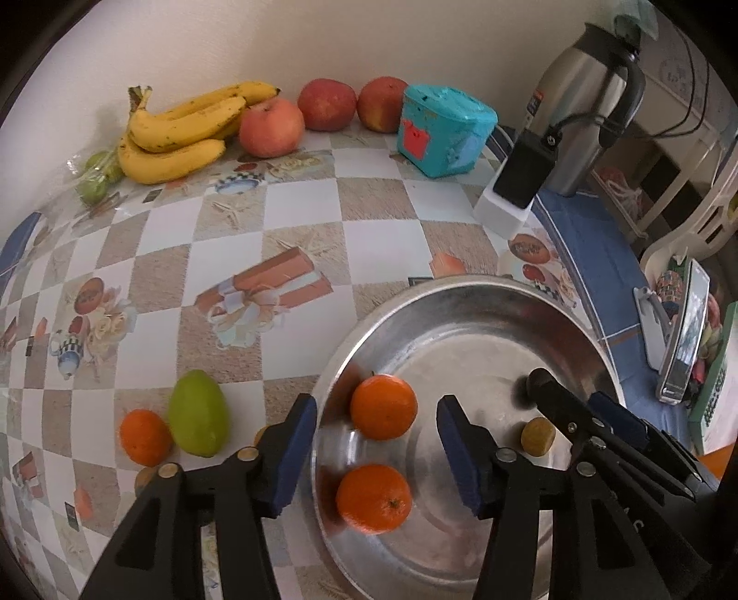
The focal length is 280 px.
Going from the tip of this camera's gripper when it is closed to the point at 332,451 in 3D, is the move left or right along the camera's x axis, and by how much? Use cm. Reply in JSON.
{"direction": "left", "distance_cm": 2.2}

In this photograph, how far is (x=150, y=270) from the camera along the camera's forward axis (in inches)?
7.39

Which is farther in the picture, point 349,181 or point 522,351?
point 349,181

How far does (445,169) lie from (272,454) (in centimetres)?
28.9

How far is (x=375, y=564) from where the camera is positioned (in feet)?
0.389

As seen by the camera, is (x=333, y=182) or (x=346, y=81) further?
(x=346, y=81)

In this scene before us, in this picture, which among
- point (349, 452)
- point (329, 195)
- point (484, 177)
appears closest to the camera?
point (349, 452)

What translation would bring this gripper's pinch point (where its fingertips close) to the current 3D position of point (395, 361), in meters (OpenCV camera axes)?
(0.013, -0.012, 0.047)

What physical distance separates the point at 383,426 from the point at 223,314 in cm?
13.4

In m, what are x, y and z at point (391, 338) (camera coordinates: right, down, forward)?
(0.010, 0.008, 0.168)

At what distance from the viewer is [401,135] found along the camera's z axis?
0.843 feet

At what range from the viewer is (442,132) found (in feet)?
0.705

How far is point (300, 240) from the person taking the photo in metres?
0.213

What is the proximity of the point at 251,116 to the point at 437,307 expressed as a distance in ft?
0.876

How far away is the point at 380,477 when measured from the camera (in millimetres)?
127

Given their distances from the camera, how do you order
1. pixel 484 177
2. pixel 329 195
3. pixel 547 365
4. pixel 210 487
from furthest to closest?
1. pixel 484 177
2. pixel 329 195
3. pixel 547 365
4. pixel 210 487

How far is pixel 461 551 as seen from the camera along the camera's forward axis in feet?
0.444

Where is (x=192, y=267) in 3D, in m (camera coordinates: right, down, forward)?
(-0.148, -0.047, 0.194)

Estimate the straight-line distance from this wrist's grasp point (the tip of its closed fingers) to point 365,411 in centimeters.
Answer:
1.6

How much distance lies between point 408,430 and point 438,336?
0.065 meters

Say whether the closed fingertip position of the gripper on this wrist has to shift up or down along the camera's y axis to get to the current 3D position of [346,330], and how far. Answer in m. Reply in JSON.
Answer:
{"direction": "up", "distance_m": 0.031}

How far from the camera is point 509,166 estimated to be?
0.641ft

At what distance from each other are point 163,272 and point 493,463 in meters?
0.259

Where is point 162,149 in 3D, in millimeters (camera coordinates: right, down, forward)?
(-238, -197, 205)

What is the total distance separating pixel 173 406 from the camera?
0.411 ft

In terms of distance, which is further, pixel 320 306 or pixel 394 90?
pixel 394 90

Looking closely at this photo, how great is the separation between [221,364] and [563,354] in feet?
0.826
